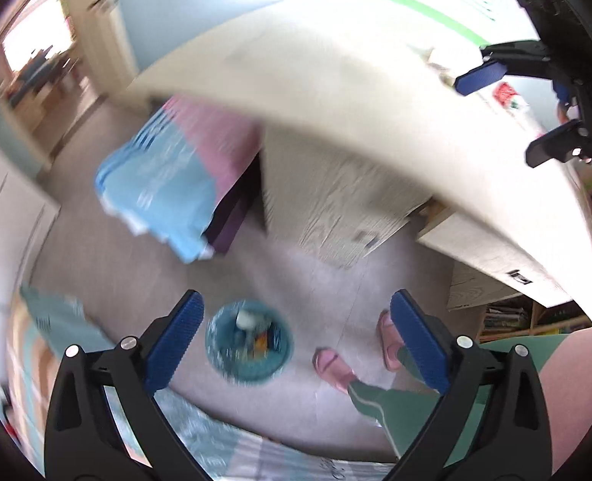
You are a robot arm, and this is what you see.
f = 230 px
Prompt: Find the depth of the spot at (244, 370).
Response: about 622mm

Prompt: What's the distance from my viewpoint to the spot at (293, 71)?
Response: about 269mm

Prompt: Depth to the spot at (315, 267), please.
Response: about 942mm

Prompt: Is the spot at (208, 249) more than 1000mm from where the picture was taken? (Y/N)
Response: N

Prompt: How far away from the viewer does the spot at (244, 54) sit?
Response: about 283mm

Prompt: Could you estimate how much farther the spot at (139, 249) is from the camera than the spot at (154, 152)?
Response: about 323mm

